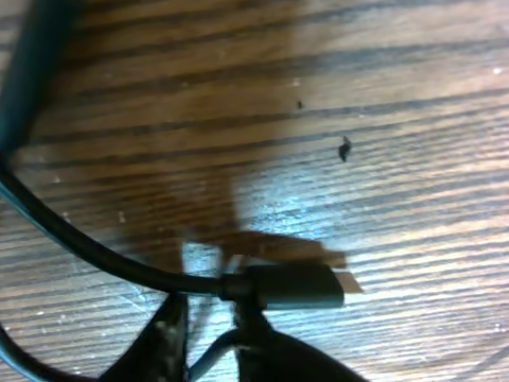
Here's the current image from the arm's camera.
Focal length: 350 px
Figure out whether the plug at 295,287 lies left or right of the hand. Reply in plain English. The answer is right.
